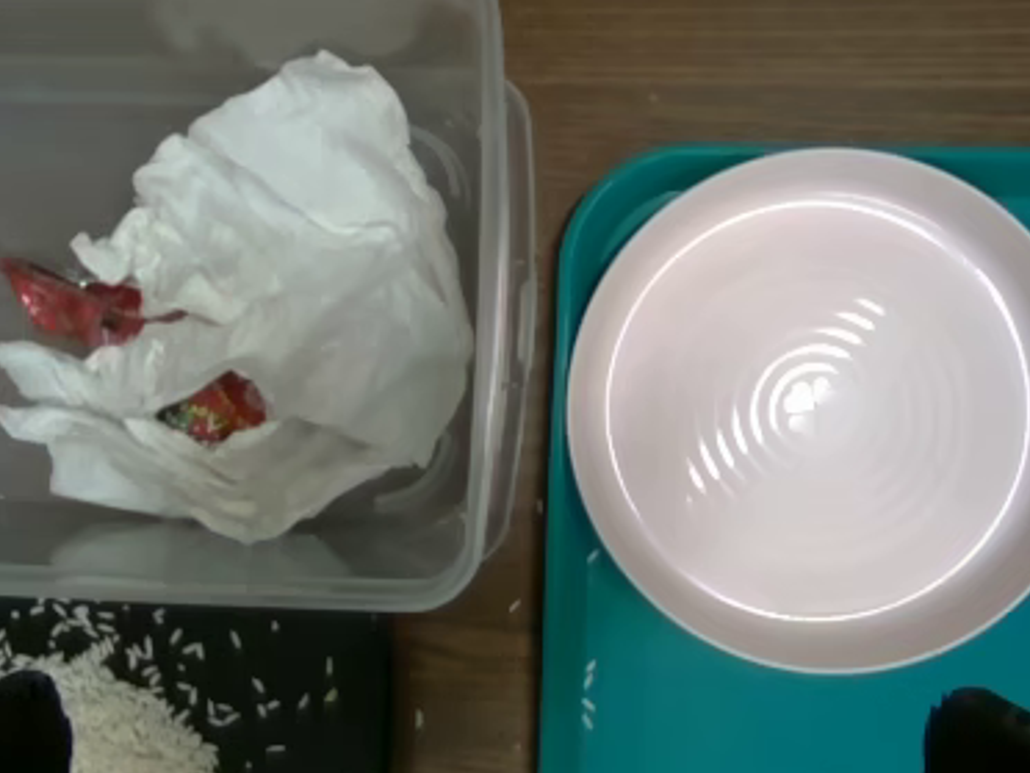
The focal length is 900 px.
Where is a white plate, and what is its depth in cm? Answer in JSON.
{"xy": [834, 389], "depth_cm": 33.2}
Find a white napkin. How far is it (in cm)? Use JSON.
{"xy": [281, 239], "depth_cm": 32.4}
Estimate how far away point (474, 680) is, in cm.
34.8
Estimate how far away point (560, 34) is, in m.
0.347
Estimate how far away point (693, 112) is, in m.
0.343
